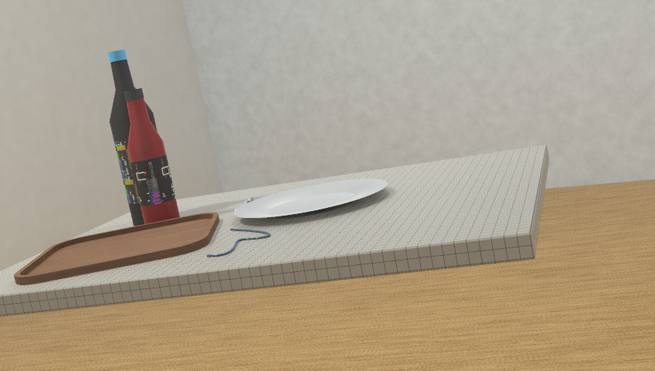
Guess how far the plate seen at [310, 199] is from the lens.
1.35 meters

How far off is the tray seen at [120, 248] from whoever took this picture?
1.25 meters

The bottle seen at [149, 163] vs the surface at [110, 282]: is the first one nearer the camera?
no

Between the surface at [293, 280] and the surface at [468, 318], what's closest to the camera?
the surface at [293, 280]

Kindly provide the distance between the bottle seen at [149, 163] and the tray seen at [120, 248].
0.18 meters

How much distance separates the camera from the surface at [89, 239]?
1.37 meters

